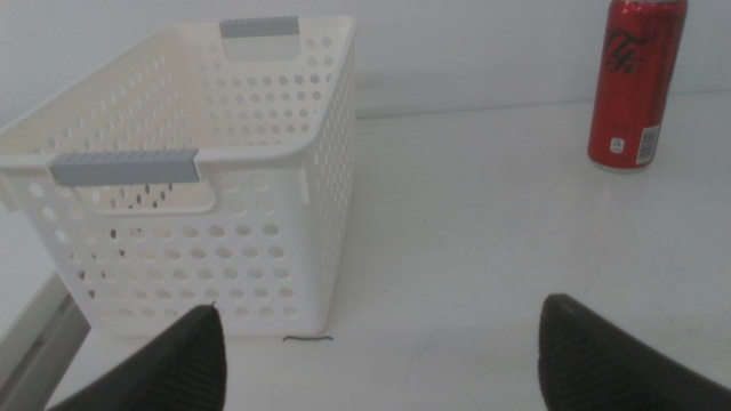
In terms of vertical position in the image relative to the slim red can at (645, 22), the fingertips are further down.
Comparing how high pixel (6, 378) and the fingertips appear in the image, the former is lower.
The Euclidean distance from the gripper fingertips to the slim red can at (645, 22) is 0.364 m.
